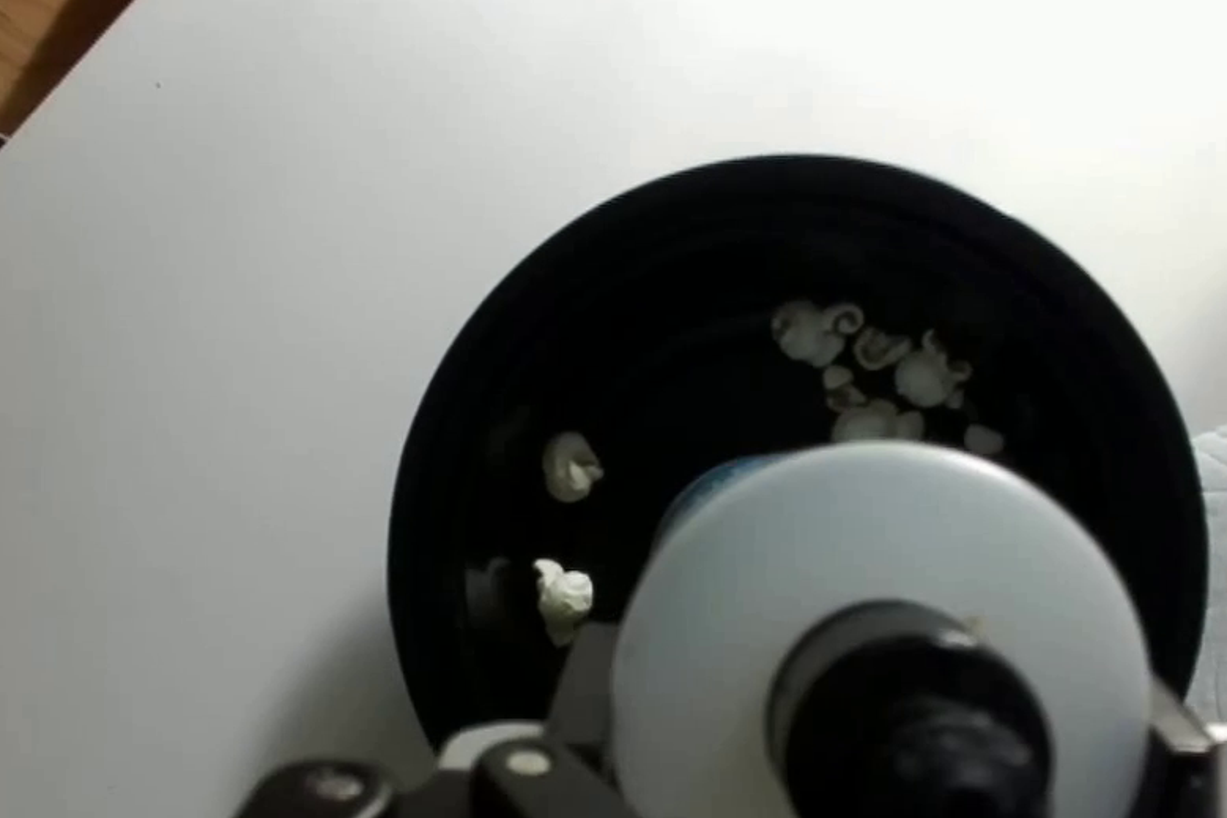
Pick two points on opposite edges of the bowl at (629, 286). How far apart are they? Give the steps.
Real size ≈ 17.1 cm
Edges: (401, 462), (1175, 408)
Apparent size = √((1175 - 401)² + (462 - 408)²) = 776 px
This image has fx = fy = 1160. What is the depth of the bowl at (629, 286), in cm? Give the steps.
Distance from the camera = focal length · real size / apparent size = 1160 · 17.1 / 776 = 25.6 cm
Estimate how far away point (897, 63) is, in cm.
29.8
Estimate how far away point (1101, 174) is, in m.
0.295
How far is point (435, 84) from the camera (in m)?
0.312
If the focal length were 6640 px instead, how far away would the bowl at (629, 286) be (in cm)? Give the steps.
Distance from the camera = focal length · real size / apparent size = 6640 · 17.1 / 776 = 146.3 cm
